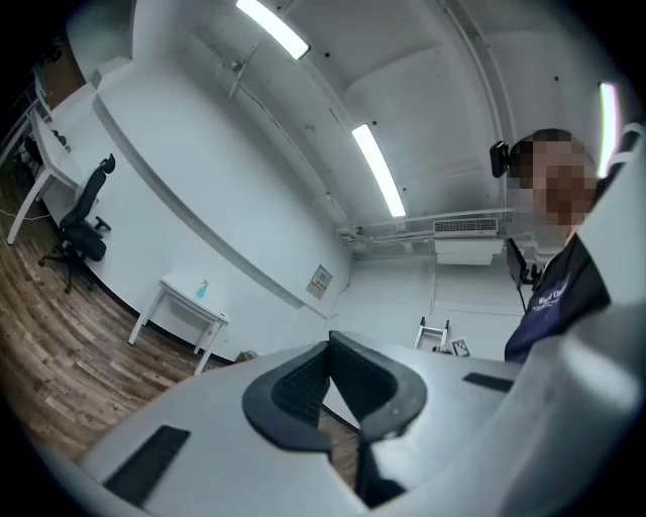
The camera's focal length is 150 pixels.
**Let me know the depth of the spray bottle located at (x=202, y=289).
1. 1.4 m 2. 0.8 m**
1

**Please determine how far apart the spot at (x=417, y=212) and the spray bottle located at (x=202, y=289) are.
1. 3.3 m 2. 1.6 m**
1

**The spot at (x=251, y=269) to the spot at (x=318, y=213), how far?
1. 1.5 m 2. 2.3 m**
1

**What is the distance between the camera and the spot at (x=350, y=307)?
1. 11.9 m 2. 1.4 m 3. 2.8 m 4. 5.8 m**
3

